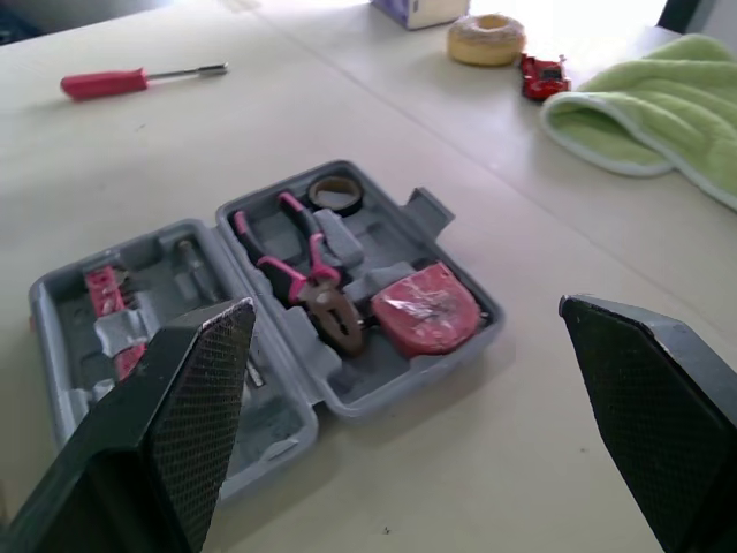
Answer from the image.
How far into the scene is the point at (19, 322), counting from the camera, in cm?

30.2cm

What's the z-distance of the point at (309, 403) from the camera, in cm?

23.5cm

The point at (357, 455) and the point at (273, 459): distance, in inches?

1.8in

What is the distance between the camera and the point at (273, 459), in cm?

21.9cm

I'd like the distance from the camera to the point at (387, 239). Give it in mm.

329mm

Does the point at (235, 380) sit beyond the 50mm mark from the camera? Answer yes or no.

yes

